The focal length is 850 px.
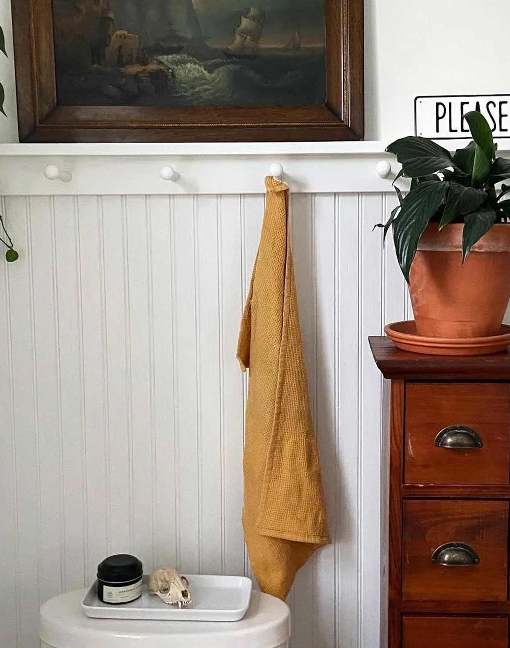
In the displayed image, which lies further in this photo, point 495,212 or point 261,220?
point 261,220

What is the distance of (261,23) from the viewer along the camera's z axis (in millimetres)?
1426

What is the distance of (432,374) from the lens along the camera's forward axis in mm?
1157

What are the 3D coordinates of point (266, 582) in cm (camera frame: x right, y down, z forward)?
(2, 44, 144)

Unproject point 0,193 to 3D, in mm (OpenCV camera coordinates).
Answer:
(-428, -221, 1465)

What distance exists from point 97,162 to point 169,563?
28.1 inches

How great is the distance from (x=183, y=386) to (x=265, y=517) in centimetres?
27

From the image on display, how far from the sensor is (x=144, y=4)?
1435 millimetres

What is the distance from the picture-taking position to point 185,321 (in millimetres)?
1493

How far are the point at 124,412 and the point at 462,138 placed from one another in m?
0.75

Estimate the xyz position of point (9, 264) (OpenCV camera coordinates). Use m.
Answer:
(-0.42, -0.10, 1.50)

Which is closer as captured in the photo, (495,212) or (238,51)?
(495,212)

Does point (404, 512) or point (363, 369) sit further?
point (363, 369)

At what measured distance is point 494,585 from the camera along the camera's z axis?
1.20 m

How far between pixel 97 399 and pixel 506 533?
28.8 inches

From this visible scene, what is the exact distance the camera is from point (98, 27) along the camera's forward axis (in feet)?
4.74

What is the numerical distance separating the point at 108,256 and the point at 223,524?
51 cm

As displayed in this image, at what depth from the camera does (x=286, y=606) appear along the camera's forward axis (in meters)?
1.36

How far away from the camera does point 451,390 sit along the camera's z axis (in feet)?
3.82

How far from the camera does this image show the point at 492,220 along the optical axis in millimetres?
1098

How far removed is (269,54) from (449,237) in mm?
495
